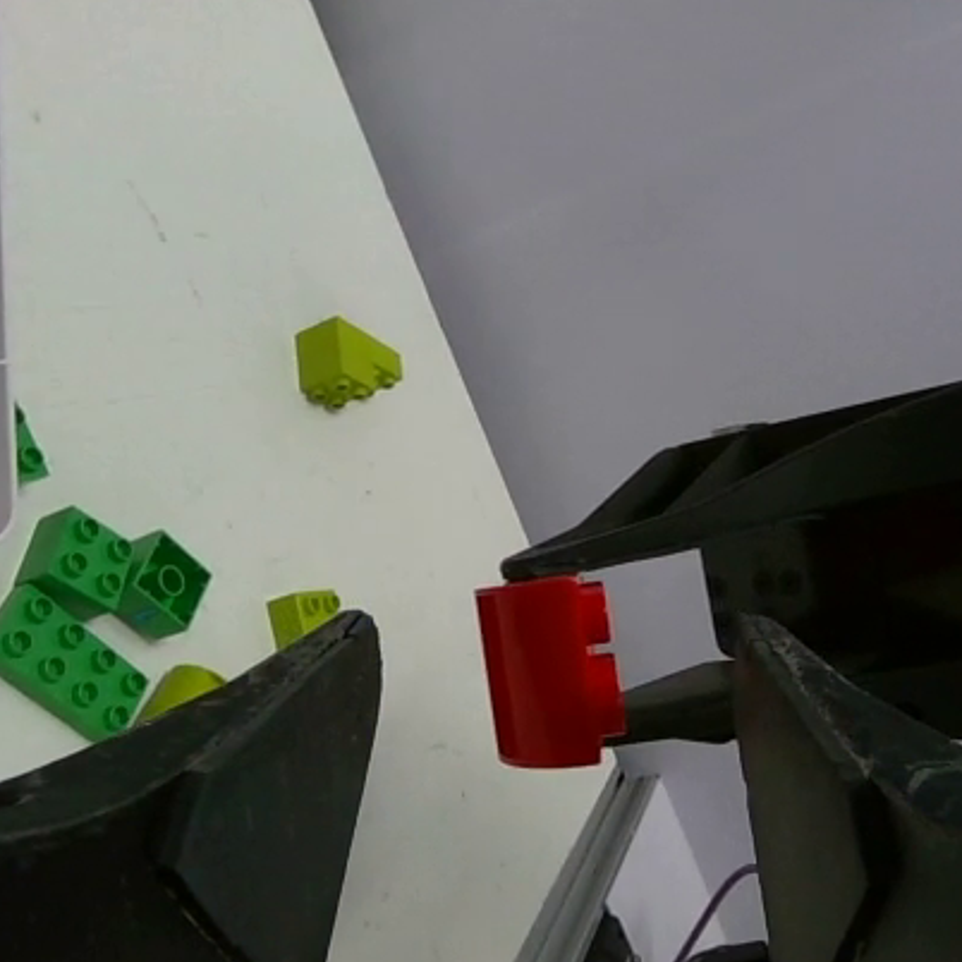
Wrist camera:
Query: Which way in the image should the red lego seen at (553, 687) be dragged so it ends up nearer the dark green lego seen at (34, 644), left or right?
Result: left
Query: Considering only the red lego seen at (553, 687) and the dark green lego seen at (34, 644), is the dark green lego seen at (34, 644) in the background or the foreground?
Result: the background
Query: Is the red lego seen at (553, 687)'s center x pixel coordinate greater than the dark green lego seen at (34, 644)'s?
Result: yes
